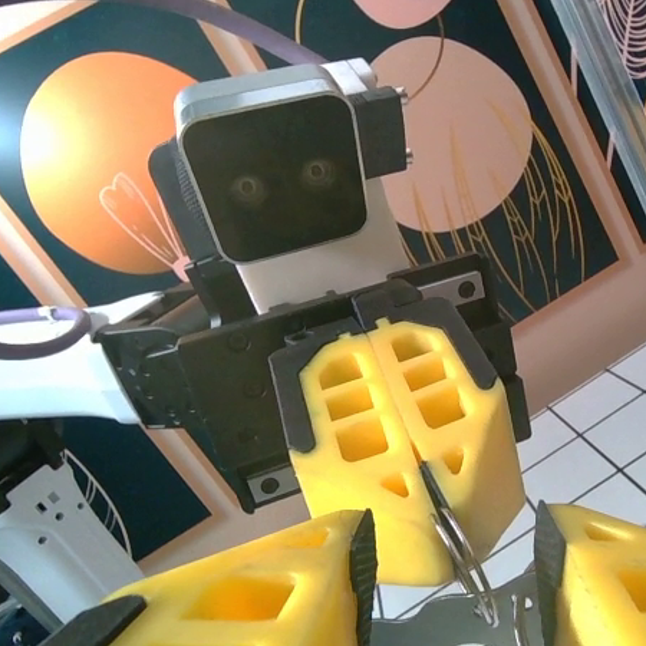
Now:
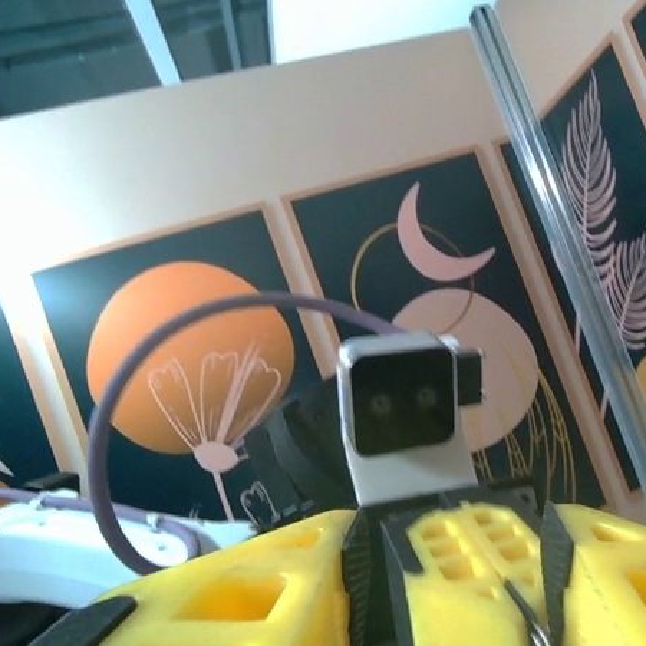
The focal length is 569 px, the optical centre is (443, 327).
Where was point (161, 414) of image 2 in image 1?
[127, 235]
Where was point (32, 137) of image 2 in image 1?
out of view
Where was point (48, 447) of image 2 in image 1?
[24, 288]
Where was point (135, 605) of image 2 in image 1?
on the gripper
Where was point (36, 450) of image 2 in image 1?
[13, 291]
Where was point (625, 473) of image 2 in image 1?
[637, 224]
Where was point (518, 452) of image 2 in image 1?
[518, 218]
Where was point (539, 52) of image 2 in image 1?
out of view
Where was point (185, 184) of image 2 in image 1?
out of view
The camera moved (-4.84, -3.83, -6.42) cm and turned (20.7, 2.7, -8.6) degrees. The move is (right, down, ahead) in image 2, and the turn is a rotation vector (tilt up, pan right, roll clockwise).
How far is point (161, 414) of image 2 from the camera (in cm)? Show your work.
In image 1: (127, 235)
Lens distortion: small
Corrected for the turn = (127, 235) rotated by (-20.7, -2.7, 8.6) degrees = (96, 393)
Parallax in x = 96 - 161 = -65 px
Pixels from centre = 96 - 443 = -347 px
Depth = (focal length × move right - pixels from centre × move ahead) / parallax = (569 × (-4.84) - (-347) × (-6.42)) / (-65) = (-2753.96 - 2227.74) / (-65) = -4981.7 / (-65) = 76.6 cm
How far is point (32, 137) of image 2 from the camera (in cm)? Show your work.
In image 1: out of view, so can't triangulate
Depth by eye ≈ 74.5 cm
